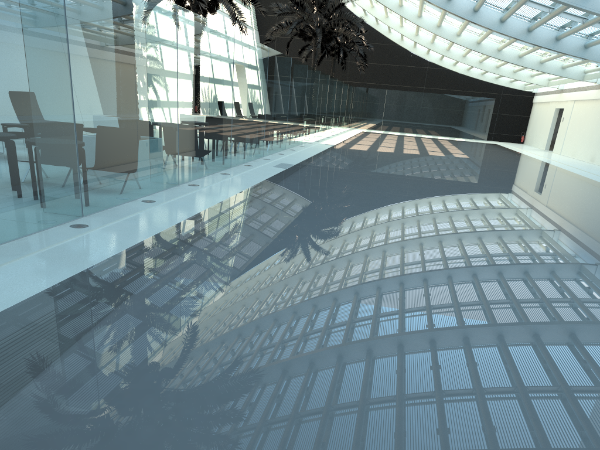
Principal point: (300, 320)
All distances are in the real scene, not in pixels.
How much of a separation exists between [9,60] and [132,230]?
6.34ft

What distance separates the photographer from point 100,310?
3747 mm

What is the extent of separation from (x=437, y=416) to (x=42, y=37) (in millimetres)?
5116

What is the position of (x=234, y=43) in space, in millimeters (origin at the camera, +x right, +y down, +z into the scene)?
(-1318, -5588, 10306)

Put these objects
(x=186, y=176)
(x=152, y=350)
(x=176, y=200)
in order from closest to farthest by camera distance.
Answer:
(x=152, y=350)
(x=176, y=200)
(x=186, y=176)

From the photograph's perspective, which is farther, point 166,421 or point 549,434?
point 549,434

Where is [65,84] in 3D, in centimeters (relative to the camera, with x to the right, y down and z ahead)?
(-248, -250, 542)

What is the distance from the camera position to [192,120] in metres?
8.81

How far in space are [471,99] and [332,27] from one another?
13626mm

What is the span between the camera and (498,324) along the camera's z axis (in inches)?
162

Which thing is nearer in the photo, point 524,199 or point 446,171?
point 524,199

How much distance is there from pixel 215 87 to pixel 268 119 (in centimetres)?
428

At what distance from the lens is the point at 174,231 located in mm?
6015

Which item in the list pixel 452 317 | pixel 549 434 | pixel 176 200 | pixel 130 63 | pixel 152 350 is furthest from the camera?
pixel 176 200

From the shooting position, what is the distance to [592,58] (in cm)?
1698

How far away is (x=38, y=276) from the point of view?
4240mm

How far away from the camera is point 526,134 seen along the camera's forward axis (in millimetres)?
34731

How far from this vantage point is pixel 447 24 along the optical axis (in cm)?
2254

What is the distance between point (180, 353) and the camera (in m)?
3.24

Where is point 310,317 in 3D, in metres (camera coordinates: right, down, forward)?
(0.08, -0.02, 3.95)

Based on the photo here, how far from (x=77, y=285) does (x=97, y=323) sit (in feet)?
2.67

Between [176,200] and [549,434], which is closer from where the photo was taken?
[549,434]

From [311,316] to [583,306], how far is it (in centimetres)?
263
